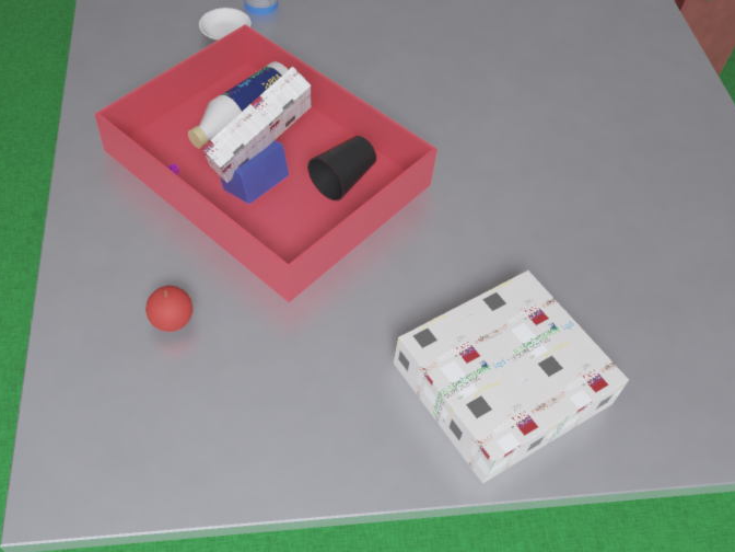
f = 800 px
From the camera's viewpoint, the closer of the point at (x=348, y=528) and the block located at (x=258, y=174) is the block located at (x=258, y=174).
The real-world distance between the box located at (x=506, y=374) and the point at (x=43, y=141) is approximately six feet.
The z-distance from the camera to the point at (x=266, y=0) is five feet.
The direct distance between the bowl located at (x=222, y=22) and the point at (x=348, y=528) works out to three feet.
